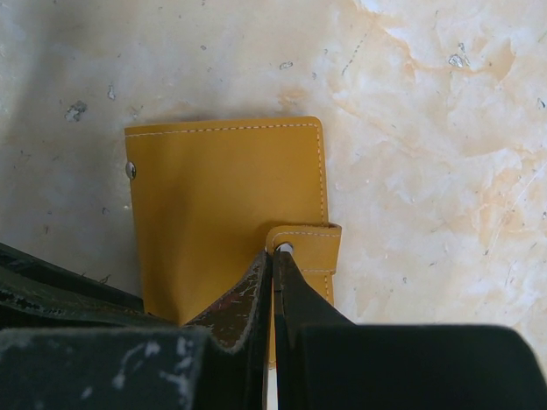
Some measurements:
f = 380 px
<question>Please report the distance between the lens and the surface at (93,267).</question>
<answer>around 15.5 cm</answer>
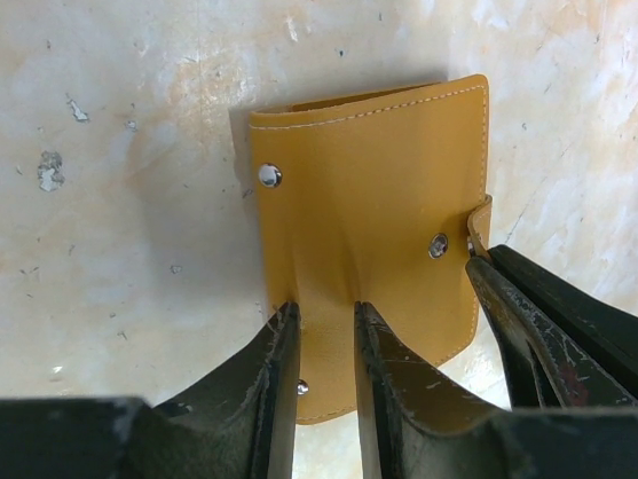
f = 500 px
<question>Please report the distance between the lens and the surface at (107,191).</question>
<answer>around 12.1 cm</answer>
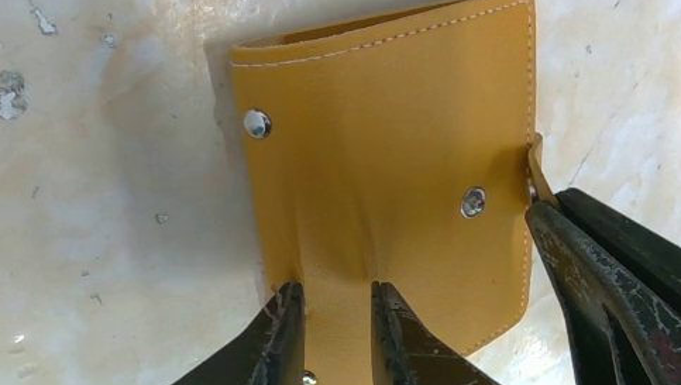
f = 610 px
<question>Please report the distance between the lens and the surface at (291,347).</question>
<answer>around 12.5 cm</answer>
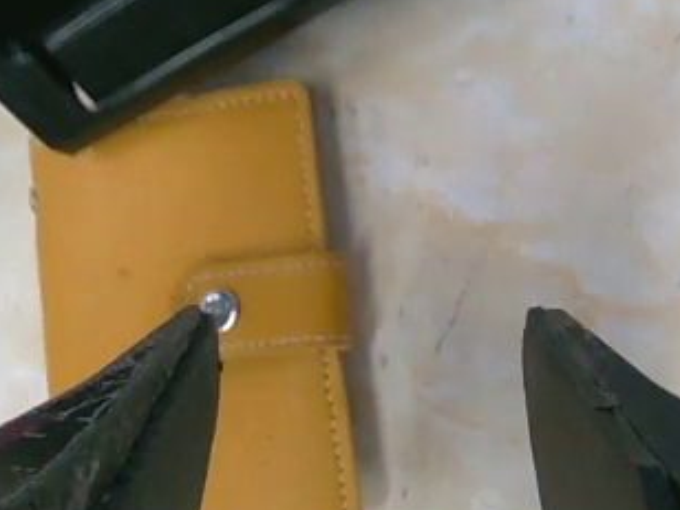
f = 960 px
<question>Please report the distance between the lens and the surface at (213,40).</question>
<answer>around 20.7 cm</answer>
